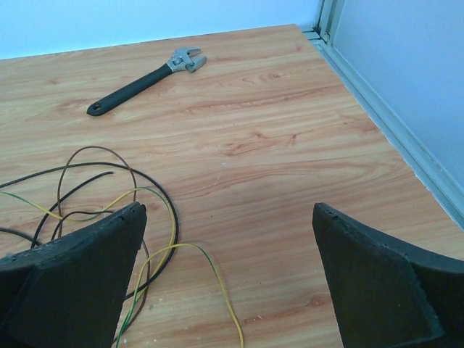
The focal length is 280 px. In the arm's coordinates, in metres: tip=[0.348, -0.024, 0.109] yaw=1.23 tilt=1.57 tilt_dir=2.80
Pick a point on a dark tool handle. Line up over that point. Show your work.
Dark tool handle: at (123, 94)
Where the gripper would land: (225, 276)
Error right in the picture ≈ -0.136 m
Error up in the picture ≈ 0.234 m
Picture right, in the arm's axes = (cos(yaw), sin(yaw)) = (cos(1.23), sin(1.23)) = (0.334, 0.942)
Picture up, in the arm's axes = (-sin(yaw), cos(yaw)) = (-0.942, 0.334)
Move = error right * picture right + error up * picture up = -0.136 * (0.334, 0.942) + 0.234 * (-0.942, 0.334) = (-0.266, -0.050) m
New position = tip + move = (0.348, -0.024) + (-0.266, -0.050) = (0.082, -0.074) m
Distance to move = sqrt((-0.266)^2 + (-0.050)^2) = 0.271 m
Lined up to begin with (within 0.02 m)? 0.271 >= 0.02, so no
